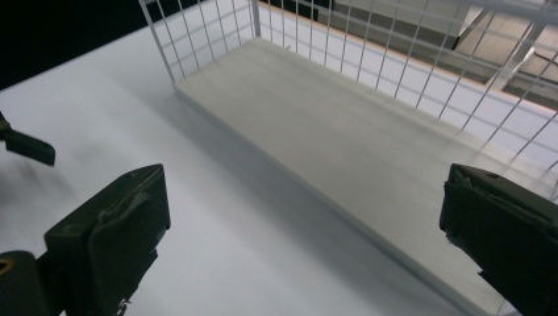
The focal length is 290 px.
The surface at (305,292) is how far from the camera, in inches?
8.6in
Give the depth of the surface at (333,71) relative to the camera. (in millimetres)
363mm
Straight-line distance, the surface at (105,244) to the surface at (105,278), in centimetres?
0.7cm
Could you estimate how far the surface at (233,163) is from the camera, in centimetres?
30.1cm
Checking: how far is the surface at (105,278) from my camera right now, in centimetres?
6.1cm
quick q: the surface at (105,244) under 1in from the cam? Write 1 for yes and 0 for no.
0
